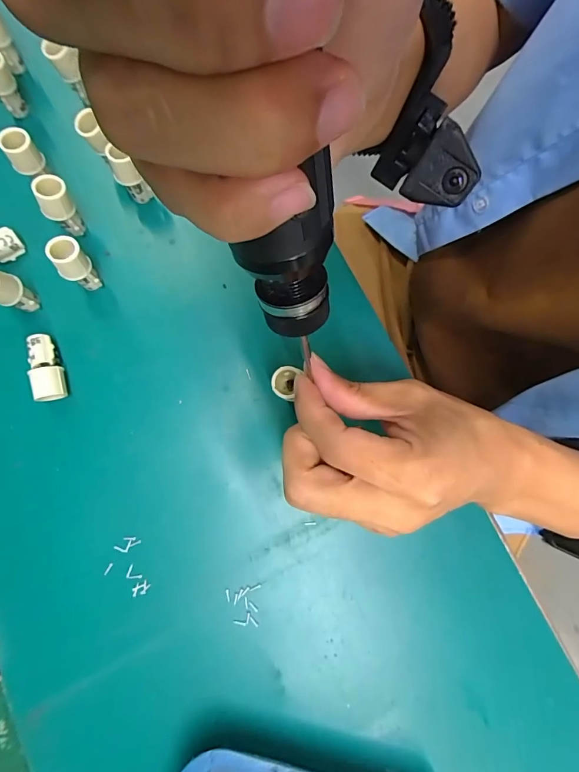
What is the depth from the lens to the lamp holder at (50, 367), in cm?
25.6
